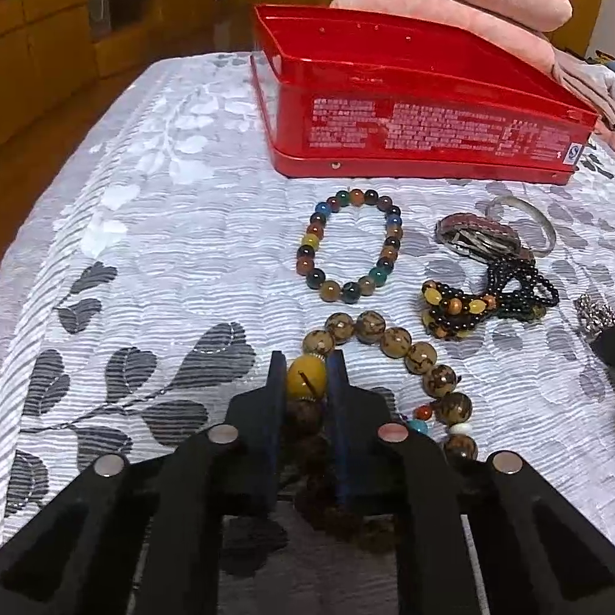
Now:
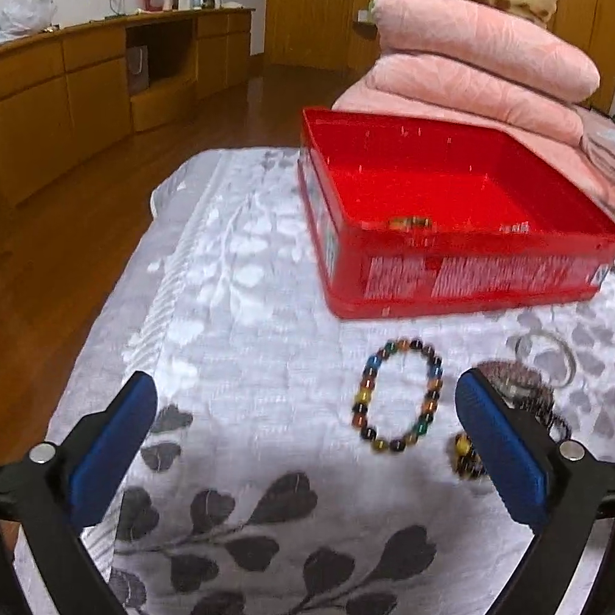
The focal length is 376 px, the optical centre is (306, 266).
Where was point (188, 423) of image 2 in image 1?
[112, 278]
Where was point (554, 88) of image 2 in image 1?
[524, 15]
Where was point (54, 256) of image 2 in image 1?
[20, 205]
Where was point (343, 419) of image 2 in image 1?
[287, 265]
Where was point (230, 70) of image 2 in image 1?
[194, 13]
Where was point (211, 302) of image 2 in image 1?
[149, 168]
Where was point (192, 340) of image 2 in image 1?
[126, 202]
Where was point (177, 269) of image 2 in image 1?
[118, 146]
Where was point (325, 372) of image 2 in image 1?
[268, 223]
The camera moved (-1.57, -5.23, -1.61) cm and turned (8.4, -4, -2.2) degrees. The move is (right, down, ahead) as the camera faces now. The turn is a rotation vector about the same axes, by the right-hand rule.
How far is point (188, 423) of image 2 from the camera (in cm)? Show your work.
Match in image 1: (112, 278)
Lens distortion: too large to triangulate
Estimated depth: about 16.3 cm
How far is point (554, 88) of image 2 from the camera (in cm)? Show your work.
Match in image 1: (524, 15)
Lens distortion: too large to triangulate
Estimated depth: about 74.4 cm
